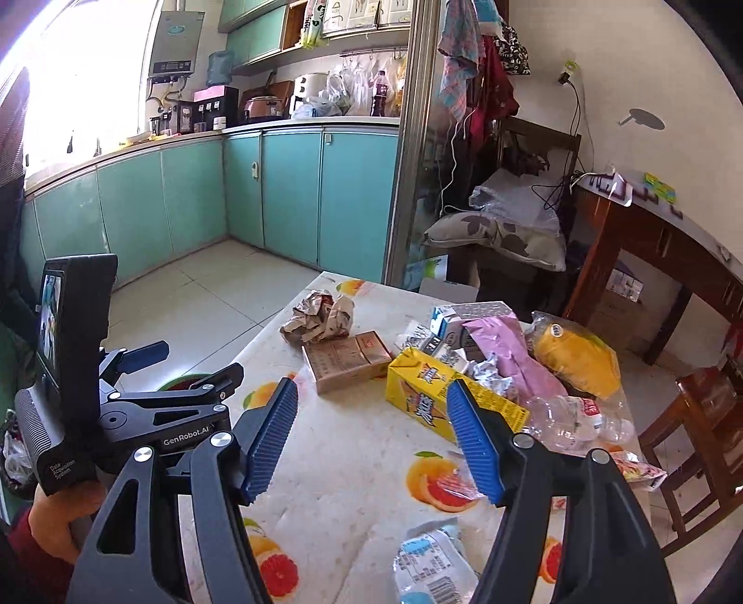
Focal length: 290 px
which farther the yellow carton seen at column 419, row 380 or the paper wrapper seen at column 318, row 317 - The paper wrapper
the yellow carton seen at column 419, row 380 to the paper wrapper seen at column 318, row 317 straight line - 5.6 in
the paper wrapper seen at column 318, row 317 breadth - 2.9 in
